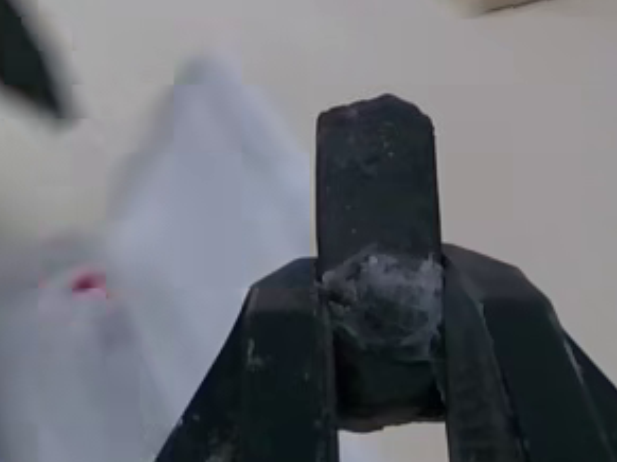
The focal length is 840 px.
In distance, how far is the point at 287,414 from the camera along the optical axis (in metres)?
0.068

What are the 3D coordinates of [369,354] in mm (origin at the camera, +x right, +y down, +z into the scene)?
(6, 13, 87)

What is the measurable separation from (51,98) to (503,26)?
304 millimetres

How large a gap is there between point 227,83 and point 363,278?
0.192 meters

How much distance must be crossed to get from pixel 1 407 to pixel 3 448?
1.6 cm

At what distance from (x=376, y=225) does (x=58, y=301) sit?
242 millimetres

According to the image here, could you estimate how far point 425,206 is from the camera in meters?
0.095

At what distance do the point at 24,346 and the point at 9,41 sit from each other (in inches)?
4.28

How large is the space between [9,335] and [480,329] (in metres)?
0.258

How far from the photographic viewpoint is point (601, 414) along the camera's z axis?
7.1cm

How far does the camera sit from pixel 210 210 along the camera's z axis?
0.271 meters

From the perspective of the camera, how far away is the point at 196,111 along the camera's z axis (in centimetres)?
28.4

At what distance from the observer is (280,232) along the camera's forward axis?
0.238 metres

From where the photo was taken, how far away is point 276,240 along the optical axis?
240mm

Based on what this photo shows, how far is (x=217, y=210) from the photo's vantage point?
268 millimetres

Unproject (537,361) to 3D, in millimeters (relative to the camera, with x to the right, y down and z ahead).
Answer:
(20, 11, 72)

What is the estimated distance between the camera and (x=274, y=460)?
0.065 m

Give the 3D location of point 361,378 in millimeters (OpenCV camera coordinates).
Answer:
(5, 15, 87)
